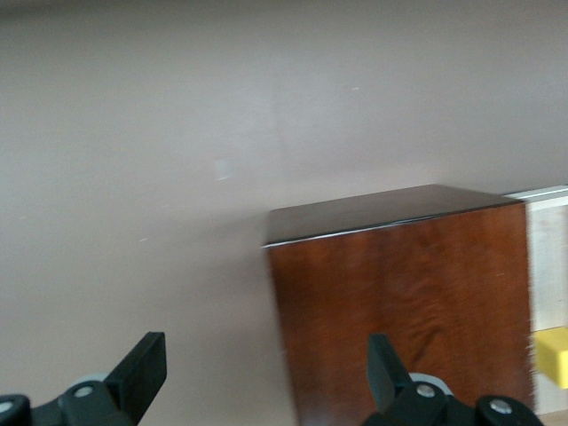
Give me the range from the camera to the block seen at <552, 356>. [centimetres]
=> 41.2 cm
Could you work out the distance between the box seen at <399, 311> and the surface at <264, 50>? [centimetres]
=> 38.4 cm
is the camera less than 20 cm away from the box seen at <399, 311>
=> no
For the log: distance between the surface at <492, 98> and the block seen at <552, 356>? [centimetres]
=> 35.5 cm
